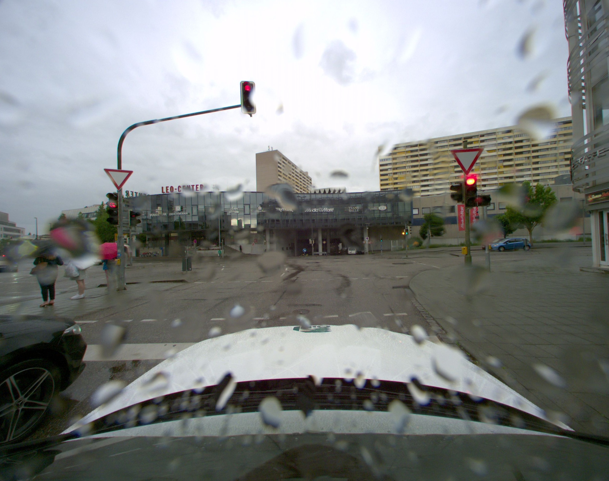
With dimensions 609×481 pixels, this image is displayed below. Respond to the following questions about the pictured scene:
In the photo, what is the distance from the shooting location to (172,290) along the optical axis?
309 inches

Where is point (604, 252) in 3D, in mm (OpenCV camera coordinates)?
(11304, 508, 8698)

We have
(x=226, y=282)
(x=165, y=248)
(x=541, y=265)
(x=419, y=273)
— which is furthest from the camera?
(x=165, y=248)

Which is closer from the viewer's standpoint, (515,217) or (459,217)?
(515,217)

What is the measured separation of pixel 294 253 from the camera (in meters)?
60.2

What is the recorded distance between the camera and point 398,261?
16828 mm

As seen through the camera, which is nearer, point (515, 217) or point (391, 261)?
point (391, 261)

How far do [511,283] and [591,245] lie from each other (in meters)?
5.61

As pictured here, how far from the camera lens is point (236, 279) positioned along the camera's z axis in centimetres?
1027

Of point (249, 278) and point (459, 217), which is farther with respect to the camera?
point (459, 217)

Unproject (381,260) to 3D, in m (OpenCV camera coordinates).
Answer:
(6.02, 1.75, 18.84)

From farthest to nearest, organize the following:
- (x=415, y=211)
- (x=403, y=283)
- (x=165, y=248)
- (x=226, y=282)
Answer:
(x=415, y=211), (x=165, y=248), (x=226, y=282), (x=403, y=283)

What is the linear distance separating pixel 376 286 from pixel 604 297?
16.3 ft

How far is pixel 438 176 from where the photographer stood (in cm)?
654

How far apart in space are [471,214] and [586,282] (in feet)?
142

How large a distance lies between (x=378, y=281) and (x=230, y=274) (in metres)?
7.77

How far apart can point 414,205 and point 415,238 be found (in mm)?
10045

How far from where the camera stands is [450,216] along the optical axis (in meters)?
49.6

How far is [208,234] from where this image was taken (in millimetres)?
48365

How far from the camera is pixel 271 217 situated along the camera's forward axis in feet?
147

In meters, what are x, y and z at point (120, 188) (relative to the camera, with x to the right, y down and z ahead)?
(-6.57, -1.76, 7.96)

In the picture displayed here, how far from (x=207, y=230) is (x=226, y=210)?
7.10 meters

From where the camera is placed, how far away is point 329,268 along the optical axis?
13814 mm
